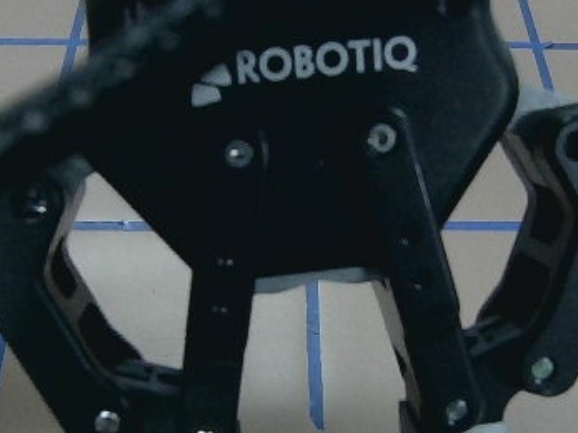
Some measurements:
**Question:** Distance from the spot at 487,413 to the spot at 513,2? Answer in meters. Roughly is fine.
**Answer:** ~0.77 meters

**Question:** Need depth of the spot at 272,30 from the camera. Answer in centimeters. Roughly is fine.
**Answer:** ~14 centimeters

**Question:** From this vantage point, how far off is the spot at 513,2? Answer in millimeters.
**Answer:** ~855 millimeters

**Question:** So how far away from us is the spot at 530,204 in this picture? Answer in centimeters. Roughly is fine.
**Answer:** ~17 centimeters

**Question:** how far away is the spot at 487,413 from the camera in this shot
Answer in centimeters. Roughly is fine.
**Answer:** ~16 centimeters

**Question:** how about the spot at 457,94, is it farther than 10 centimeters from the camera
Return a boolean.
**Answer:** true

